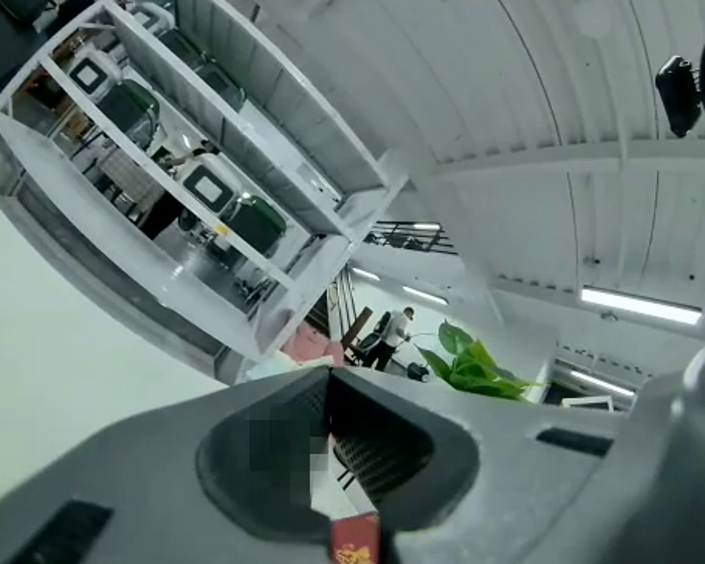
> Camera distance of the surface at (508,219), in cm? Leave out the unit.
224.5
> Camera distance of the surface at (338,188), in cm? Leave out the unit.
177.3
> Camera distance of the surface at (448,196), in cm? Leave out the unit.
239.1
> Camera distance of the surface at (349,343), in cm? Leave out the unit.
442.9
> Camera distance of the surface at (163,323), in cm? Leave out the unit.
133.3
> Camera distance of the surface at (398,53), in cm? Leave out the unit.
133.1
